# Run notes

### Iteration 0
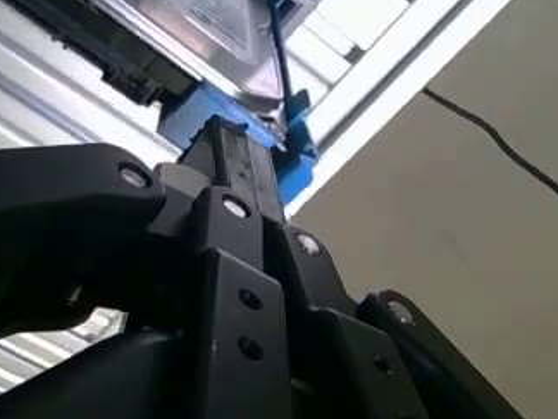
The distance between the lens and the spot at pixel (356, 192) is 1.37m.
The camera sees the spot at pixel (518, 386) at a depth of 1.77m.
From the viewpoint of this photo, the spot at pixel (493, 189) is 1.40m away.
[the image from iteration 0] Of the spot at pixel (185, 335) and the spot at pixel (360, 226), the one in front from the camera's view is the spot at pixel (185, 335).

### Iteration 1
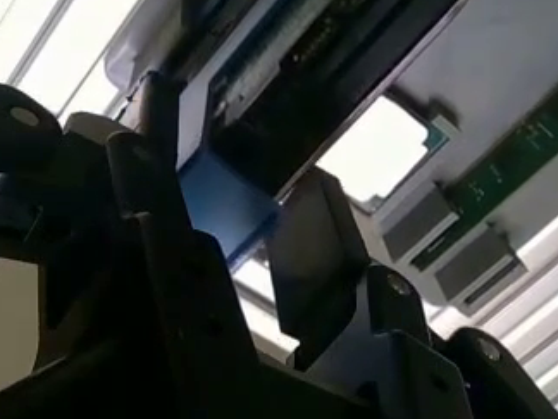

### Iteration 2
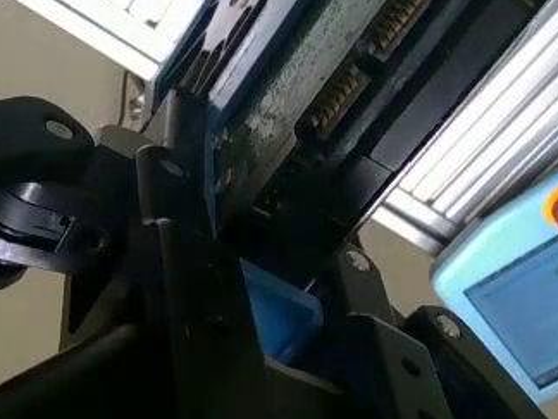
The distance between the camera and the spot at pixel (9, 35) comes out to 1.28m.

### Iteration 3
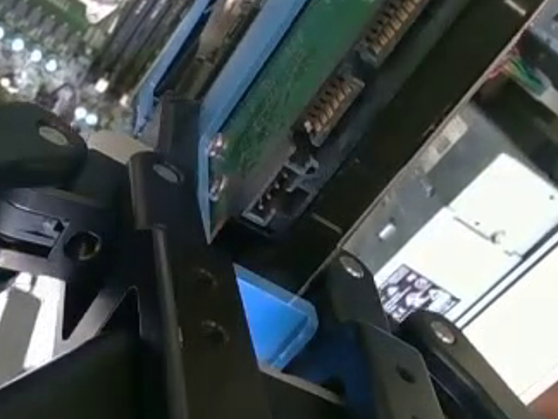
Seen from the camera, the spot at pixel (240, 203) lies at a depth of 0.13m.

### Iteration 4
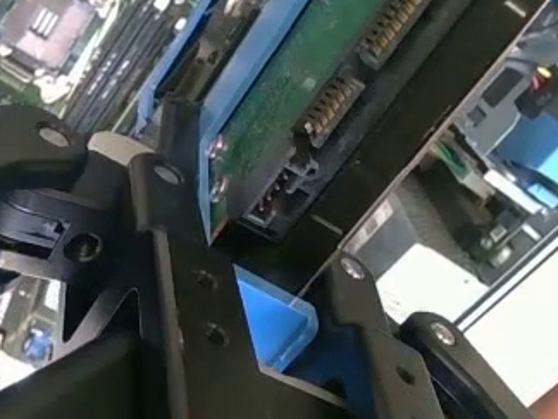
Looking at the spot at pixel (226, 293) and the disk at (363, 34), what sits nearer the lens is the spot at pixel (226, 293).
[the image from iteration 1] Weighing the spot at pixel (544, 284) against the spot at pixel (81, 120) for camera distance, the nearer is the spot at pixel (81, 120).
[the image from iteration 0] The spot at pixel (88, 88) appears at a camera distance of 0.34m.
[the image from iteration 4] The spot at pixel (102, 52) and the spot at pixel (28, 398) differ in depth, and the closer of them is the spot at pixel (28, 398).
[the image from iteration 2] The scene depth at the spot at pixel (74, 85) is 1.34m.
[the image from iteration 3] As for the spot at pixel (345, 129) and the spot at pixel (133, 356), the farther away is the spot at pixel (345, 129).
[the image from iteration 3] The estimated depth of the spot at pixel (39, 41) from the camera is 0.47m.
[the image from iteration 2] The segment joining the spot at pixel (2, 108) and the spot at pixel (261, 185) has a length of 0.05m.
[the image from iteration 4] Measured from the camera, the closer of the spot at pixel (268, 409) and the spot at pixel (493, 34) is the spot at pixel (268, 409).
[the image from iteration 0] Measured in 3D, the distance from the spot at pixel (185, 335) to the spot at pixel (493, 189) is 1.38m.
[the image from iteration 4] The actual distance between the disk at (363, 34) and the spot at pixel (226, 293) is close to 0.05m.
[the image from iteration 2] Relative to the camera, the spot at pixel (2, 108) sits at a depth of 0.10m.
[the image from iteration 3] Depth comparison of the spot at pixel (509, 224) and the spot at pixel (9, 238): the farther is the spot at pixel (509, 224).
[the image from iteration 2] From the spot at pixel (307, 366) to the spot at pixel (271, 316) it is 0.01m.
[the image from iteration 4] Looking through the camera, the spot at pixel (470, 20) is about 0.11m away.
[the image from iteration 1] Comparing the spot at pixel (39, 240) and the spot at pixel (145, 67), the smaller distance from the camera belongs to the spot at pixel (39, 240).
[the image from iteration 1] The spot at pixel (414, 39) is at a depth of 0.12m.
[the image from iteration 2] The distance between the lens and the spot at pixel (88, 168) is 0.11m.
